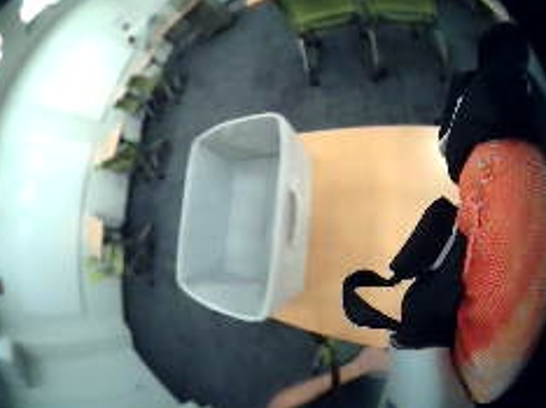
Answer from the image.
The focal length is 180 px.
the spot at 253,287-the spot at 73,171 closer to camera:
The spot at 253,287
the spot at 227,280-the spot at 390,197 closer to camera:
The spot at 390,197
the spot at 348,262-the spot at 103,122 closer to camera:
The spot at 348,262
